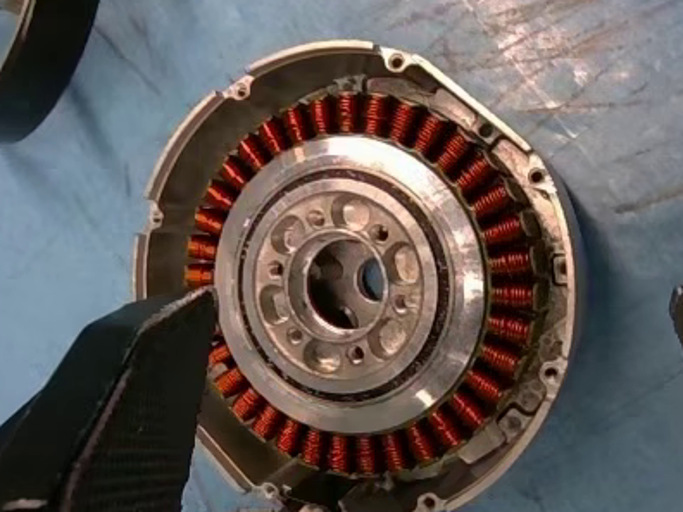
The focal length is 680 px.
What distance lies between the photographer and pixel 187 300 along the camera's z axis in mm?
94

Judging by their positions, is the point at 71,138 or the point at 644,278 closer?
the point at 644,278

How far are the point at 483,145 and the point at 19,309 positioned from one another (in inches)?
6.73

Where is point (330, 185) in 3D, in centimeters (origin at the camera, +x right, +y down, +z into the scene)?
(-0.2, -1.5, 14.2)

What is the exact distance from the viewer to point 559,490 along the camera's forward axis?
148 mm

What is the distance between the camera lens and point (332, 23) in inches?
6.85

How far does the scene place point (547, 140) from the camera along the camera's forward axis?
0.149 meters

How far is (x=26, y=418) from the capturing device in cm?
6.8

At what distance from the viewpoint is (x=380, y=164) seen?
0.138 meters

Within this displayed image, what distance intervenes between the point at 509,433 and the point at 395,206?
0.165ft

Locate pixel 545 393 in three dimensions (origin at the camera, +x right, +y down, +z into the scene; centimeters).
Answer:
(3.8, 2.6, 12.4)

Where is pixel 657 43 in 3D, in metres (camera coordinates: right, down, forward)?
(0.067, -0.045, 0.138)

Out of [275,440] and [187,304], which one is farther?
[275,440]

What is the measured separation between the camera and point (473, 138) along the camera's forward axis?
0.426 feet

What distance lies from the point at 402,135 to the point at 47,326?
0.146m

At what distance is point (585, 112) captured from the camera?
0.145 m

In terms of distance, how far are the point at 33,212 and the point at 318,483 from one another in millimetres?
138

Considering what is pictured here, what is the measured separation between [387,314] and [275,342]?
28mm

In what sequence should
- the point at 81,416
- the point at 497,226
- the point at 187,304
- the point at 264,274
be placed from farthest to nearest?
the point at 264,274
the point at 497,226
the point at 187,304
the point at 81,416

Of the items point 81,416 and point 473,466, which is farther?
point 473,466

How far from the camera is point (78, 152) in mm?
215

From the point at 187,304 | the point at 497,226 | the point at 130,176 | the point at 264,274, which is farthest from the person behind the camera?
the point at 130,176

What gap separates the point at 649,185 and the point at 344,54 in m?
0.069
